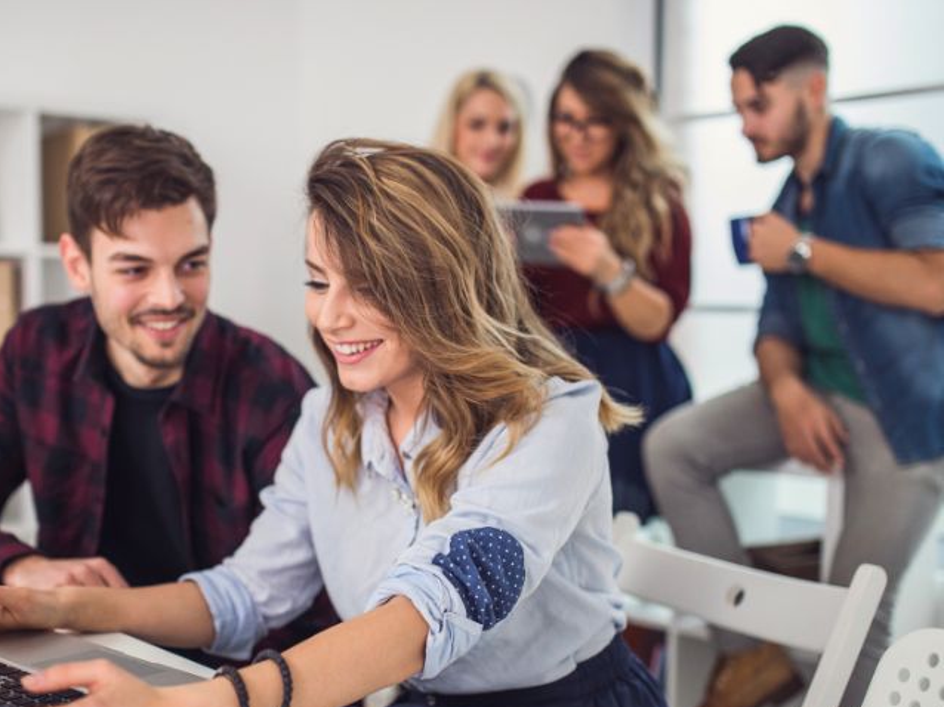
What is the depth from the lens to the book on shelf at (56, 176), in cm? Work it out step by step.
Edges: (90, 121), (46, 242)
True size across the view: about 35.4 cm
Size in pixels = sqrt((90 - 46)^2 + (242 - 121)^2) = 129 px
Focal length: about 1280 px
Depth = focal length * true size / size in pixels = 1280 * 35.4 / 129 = 351.3 cm
